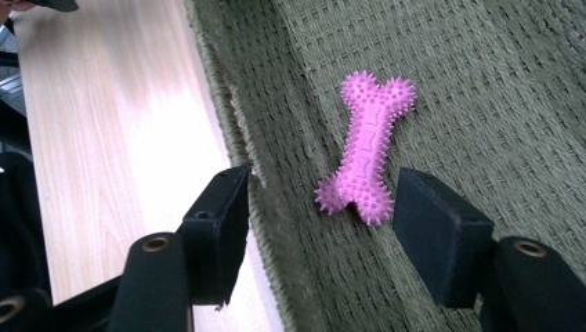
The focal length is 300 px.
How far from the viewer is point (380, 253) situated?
233mm

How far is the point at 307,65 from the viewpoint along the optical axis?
282mm

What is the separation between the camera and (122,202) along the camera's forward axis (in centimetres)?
29.0

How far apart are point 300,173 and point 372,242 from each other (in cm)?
8.1

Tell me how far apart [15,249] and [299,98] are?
38.1 centimetres

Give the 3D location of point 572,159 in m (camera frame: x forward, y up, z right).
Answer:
(0.225, 0.004, 0.212)

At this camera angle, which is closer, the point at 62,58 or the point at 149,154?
the point at 149,154

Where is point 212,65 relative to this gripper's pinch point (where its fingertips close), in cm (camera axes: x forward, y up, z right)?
(5.0, 6.1, -5.2)

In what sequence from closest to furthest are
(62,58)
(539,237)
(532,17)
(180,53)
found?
(539,237) → (532,17) → (180,53) → (62,58)

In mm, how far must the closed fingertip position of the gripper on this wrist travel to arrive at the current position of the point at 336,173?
122

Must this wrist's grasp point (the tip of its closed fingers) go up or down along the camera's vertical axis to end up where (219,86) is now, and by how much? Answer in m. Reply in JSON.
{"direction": "up", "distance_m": 0.048}

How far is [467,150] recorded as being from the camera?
0.239 meters

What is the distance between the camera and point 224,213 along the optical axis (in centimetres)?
7.5

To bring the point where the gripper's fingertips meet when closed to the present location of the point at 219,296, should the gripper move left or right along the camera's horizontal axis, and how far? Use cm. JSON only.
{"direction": "left", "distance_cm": 2.7}

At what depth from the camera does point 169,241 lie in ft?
0.222

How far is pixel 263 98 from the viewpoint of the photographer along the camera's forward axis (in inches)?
11.07

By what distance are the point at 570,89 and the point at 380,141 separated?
159 millimetres

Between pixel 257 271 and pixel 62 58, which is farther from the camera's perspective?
pixel 62 58

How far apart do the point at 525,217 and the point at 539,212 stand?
1.1 cm

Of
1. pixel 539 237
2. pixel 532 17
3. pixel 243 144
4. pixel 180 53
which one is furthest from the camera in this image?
pixel 180 53

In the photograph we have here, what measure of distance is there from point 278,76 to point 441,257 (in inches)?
9.48

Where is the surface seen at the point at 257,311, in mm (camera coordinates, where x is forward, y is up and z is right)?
(244, -119, -28)

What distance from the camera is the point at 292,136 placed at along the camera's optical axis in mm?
268

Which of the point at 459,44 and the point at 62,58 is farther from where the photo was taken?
the point at 62,58

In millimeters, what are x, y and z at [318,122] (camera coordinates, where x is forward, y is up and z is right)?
(267, 38, 23)

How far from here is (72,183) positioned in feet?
1.003

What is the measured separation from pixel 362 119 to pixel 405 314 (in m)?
0.149
